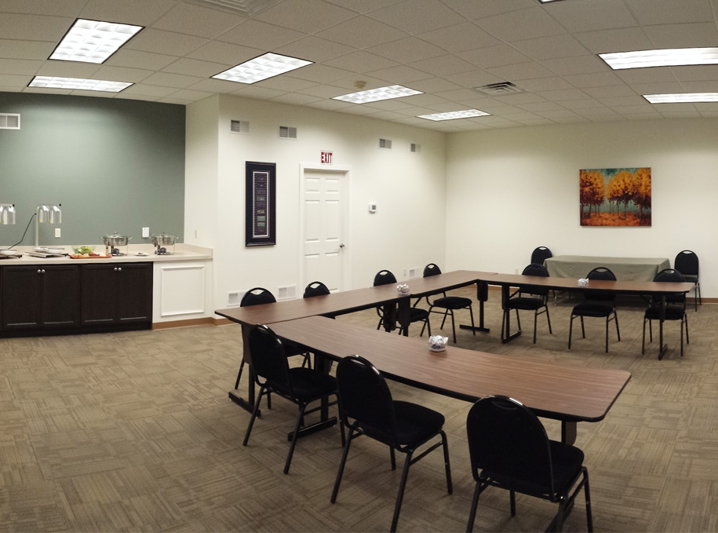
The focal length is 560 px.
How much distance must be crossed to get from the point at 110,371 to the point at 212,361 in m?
0.94

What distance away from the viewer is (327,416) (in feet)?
13.2

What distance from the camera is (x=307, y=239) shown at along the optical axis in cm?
838

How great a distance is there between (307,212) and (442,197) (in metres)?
3.70

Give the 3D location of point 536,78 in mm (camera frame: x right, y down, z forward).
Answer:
(2000, -2115, 6359)

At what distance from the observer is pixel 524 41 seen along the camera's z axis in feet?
16.1

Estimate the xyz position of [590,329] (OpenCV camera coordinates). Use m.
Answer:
(2.99, 0.81, 7.29)

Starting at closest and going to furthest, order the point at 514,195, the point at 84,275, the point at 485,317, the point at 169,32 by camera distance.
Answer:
the point at 169,32 < the point at 84,275 < the point at 485,317 < the point at 514,195

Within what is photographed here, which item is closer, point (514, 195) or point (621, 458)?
point (621, 458)

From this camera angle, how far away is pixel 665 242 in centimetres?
923

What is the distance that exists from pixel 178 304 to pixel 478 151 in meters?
6.39

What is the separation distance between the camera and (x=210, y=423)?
4047mm

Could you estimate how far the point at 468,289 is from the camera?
11.0 metres

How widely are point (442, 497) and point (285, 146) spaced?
5902mm

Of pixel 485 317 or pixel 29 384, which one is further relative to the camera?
pixel 485 317

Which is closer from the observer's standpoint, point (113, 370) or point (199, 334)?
point (113, 370)

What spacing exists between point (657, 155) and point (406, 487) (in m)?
8.20

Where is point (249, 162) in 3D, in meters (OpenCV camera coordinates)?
(-1.47, -1.39, 7.54)

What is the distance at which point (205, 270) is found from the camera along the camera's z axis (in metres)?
7.42

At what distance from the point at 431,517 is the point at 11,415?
10.5 feet

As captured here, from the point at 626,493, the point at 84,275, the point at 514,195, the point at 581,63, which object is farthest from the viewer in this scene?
the point at 514,195

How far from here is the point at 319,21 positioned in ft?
14.6

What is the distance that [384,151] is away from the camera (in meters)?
9.48
